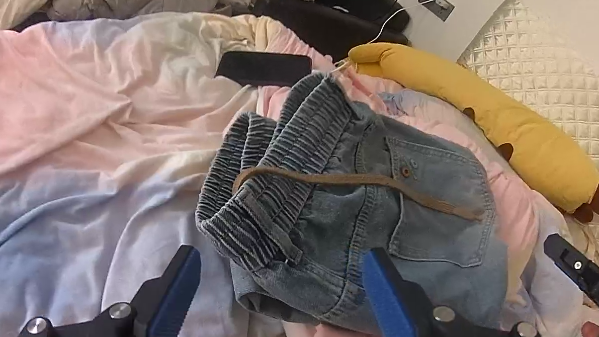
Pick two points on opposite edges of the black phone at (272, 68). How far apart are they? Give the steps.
Real span ≈ 14.8 cm
Edge pixels: (218, 66), (311, 71)
Apparent span = sqrt((311 - 218)^2 + (71 - 66)^2) = 93 px
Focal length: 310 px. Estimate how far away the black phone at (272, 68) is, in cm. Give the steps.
Distance from the camera = focal length * real span / apparent span = 310 * 14.8 / 93 = 49.3 cm
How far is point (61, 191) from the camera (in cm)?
23.9
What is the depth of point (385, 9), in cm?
114.7
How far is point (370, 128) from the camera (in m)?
0.319
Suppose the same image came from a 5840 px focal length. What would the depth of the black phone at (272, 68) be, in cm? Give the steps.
Distance from the camera = focal length * real span / apparent span = 5840 * 14.8 / 93 = 929.4 cm
